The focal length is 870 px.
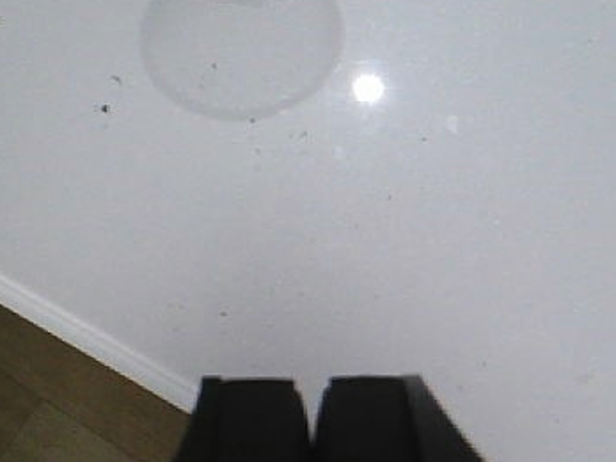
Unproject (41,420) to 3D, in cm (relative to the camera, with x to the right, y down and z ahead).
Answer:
(-32.6, 23.1, 107.9)

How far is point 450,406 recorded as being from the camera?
0.327m

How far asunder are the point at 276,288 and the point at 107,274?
0.222 feet

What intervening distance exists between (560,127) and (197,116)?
0.514 feet

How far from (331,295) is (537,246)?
0.086 meters

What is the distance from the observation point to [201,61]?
39.2cm

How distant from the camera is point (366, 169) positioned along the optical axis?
14.52 inches

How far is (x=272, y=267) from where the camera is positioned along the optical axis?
351 millimetres

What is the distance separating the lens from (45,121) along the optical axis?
0.379 metres

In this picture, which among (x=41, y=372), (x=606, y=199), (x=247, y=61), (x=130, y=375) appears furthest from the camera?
(x=41, y=372)

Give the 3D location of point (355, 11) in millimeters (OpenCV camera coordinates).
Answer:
(22, -102, 403)

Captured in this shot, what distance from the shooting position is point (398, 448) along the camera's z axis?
10.1 cm

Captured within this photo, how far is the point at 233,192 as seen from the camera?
1.195 feet

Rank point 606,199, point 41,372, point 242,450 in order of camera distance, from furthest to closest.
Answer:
point 41,372
point 606,199
point 242,450

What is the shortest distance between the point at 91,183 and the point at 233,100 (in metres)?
0.071

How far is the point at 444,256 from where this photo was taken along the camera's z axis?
352 mm

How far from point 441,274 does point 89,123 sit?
0.164 meters

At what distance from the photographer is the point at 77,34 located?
398mm

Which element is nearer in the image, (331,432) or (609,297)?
(331,432)

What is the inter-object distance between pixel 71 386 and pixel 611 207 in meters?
0.868

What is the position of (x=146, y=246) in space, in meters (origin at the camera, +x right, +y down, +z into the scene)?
(-0.066, 0.006, 0.354)

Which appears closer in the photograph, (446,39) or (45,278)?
(45,278)

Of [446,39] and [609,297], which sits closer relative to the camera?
[609,297]
